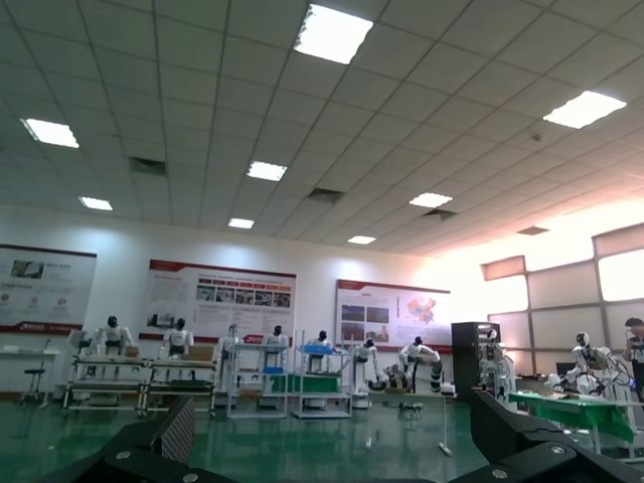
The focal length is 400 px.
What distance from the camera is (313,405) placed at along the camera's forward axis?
7252 millimetres

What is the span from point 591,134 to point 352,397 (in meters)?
5.704

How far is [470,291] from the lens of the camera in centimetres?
1036.8

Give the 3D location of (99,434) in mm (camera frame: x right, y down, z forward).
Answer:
(-2919, 2576, 5173)

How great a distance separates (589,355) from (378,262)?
16.558 feet

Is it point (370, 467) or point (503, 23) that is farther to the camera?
point (370, 467)

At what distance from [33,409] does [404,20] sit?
7557 millimetres

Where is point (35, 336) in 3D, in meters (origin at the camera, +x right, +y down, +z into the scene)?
(-5.117, 1.745, 7.040)

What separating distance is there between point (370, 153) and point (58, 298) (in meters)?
6.393

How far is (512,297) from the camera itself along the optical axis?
951.8 cm

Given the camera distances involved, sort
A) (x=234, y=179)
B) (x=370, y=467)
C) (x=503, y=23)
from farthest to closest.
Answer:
1. (x=234, y=179)
2. (x=370, y=467)
3. (x=503, y=23)

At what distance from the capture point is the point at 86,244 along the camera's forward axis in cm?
796.9

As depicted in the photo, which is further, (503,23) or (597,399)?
(597,399)

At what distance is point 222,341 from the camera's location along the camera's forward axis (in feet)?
23.608

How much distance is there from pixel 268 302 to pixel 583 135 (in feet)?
21.046

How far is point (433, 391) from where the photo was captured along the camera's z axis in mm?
4822

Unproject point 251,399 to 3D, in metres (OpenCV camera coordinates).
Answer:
(-1.240, 2.907, 7.140)

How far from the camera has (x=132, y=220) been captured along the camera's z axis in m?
8.463

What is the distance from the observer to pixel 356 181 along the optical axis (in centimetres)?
617.5

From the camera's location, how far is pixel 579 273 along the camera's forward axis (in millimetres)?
8322

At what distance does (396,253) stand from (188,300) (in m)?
5.207

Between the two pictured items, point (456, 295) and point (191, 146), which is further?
point (456, 295)

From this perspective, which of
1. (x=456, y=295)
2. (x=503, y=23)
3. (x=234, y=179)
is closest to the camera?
(x=503, y=23)
